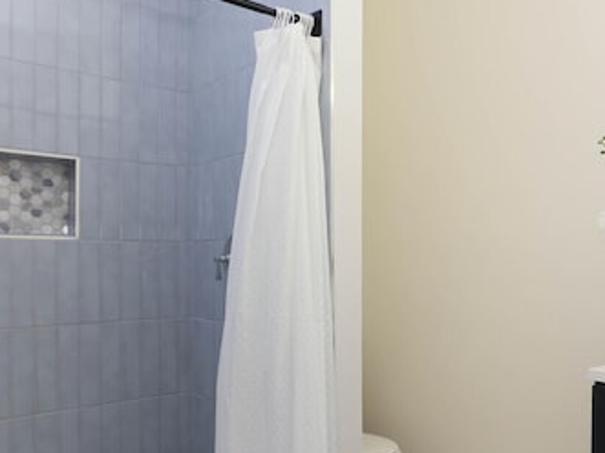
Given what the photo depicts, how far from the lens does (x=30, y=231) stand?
8.07ft

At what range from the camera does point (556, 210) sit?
223 cm

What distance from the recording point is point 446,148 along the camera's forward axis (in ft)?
8.77

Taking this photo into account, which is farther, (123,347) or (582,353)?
(123,347)

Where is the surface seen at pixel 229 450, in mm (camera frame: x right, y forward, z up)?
(-209, 1883, -653)

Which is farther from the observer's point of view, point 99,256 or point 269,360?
point 99,256

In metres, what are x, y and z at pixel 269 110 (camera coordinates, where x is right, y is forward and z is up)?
(-0.09, 1.91, 0.34)

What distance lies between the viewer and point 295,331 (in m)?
1.81

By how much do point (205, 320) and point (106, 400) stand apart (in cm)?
48

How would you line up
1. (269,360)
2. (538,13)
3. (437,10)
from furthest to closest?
(437,10) > (538,13) > (269,360)

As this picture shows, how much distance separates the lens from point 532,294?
90.4 inches

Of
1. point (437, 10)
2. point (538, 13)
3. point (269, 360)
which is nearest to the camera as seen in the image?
point (269, 360)

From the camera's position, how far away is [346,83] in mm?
2012

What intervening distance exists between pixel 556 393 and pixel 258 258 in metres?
1.18

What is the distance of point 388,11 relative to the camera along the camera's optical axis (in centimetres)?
300

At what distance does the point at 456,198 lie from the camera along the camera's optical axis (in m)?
2.62

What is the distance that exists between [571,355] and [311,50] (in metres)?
1.35

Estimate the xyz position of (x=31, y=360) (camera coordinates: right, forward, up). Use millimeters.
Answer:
(-960, 2387, -483)

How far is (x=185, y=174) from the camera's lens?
2.78 m

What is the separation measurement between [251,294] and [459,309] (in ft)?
3.50

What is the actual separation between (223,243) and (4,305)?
0.79 m

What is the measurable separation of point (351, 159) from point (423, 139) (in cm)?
89

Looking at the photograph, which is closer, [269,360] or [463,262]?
[269,360]
